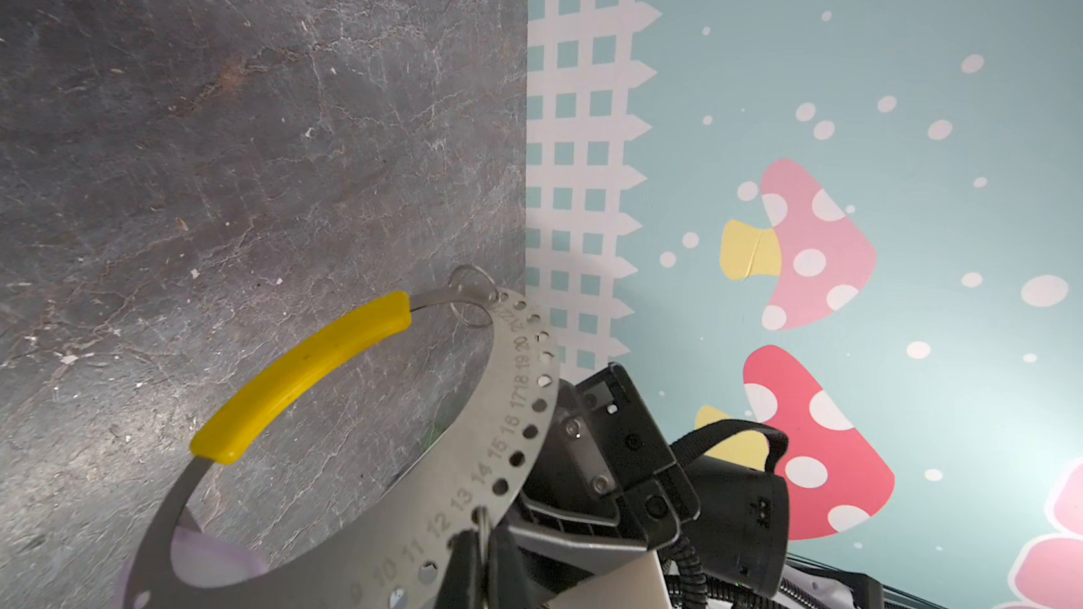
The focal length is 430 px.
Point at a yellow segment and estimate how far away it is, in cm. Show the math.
Pixel: (751, 255)
Edges: (750, 226), (750, 275)
Size in the image = 275 - 226 = 49 px
Physical size ~ 6.0 cm
Distance = focal length * physical size / size in the image = 430 * 6.0 / 49 = 52.7 cm
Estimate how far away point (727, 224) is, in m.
0.56
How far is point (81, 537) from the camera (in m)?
0.21
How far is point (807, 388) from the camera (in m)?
0.57
